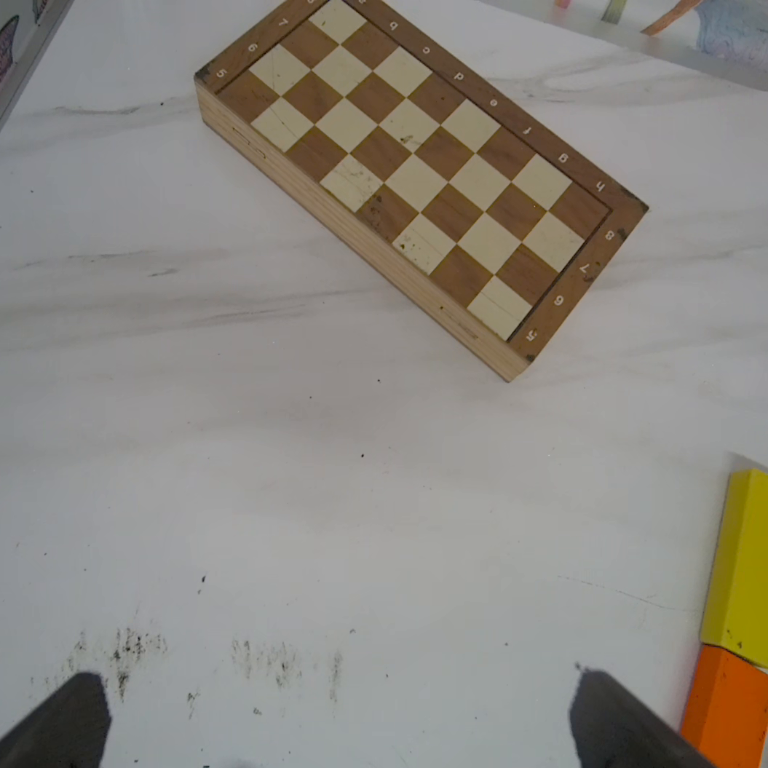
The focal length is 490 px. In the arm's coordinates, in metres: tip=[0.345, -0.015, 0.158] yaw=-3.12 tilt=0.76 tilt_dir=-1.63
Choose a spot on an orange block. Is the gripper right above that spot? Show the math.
Orange block: pixel (734, 689)
Going straight down, the gripper lands at: (319, 630)
Offset right in the picture ≈ 0.194 m
Offset up in the picture ≈ -0.026 m
Picture right, in the arm's axes = (cos(yaw), sin(yaw)) = (cos(-3.12), sin(-3.12)) = (-1.000, -0.022)
Picture up, in the arm's axes = (-sin(yaw), cos(yaw)) = (0.022, -1.000)
Move = offset right × picture right + offset up × picture up = 0.194 × (-1.000, -0.022) + (-0.026) × (0.022, -1.000) = (-0.195, 0.022) m
New position = tip + move = (0.345, -0.015) + (-0.195, 0.022) = (0.150, 0.007) m
Length of the move = √((-0.195)² + 0.022²) = 0.196 m
Lined up (within 0.02 m)? 0.196 ≥ 0.02, so no
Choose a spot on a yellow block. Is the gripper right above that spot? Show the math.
Yellow block: pixel (753, 562)
Going straight down, the gripper lands at: (319, 630)
Offset right in the picture ≈ 0.217 m
Offset up in the picture ≈ 0.027 m
Picture right, in the arm's axes = (cos(yaw), sin(yaw)) = (cos(-3.12), sin(-3.12)) = (-1.000, -0.022)
Picture up, in the arm's axes = (-sin(yaw), cos(yaw)) = (0.022, -1.000)
Move = offset right × picture right + offset up × picture up = 0.217 × (-1.000, -0.022) + 0.027 × (0.022, -1.000) = (-0.216, -0.032) m
New position = tip + move = (0.345, -0.015) + (-0.216, -0.032) = (0.129, -0.047) m
Length of the move = √((-0.216)² + (-0.032)²) = 0.218 m
Lined up (within 0.02 m)? 0.218 ≥ 0.02, so no
